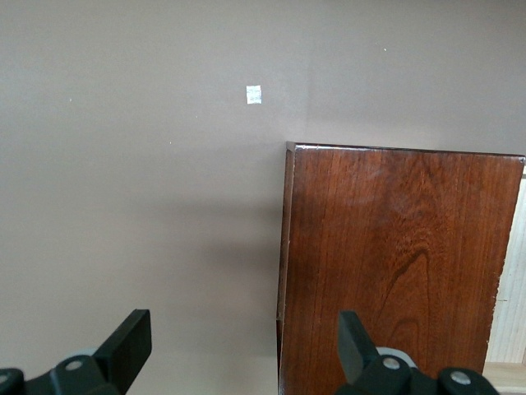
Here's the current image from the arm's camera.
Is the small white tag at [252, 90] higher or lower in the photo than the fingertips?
higher
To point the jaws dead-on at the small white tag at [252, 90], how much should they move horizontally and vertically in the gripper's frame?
left 0.012 meters, up 0.215 meters
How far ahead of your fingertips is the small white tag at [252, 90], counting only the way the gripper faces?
0.395 meters
